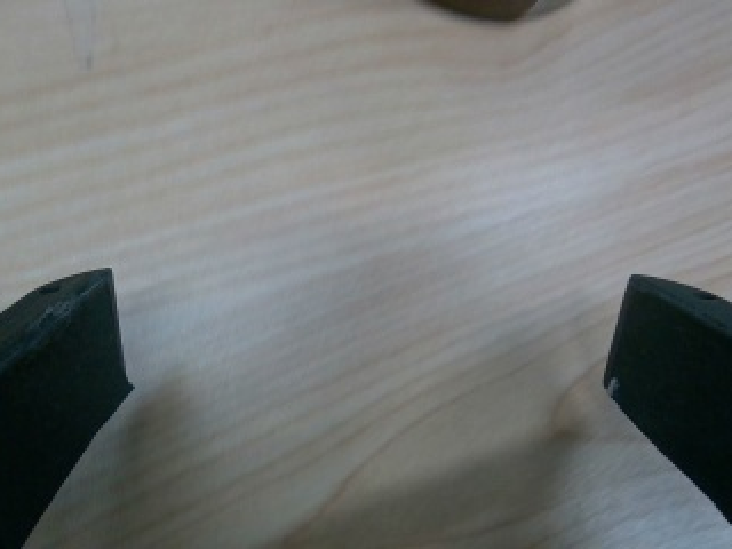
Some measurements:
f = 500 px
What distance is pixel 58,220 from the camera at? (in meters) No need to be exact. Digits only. 0.12
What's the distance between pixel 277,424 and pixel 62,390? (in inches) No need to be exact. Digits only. 2
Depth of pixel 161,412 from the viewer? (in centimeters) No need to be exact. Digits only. 10
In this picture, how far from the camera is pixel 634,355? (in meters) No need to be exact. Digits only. 0.08
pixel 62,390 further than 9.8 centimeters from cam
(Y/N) N
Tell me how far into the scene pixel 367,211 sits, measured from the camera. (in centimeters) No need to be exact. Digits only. 12
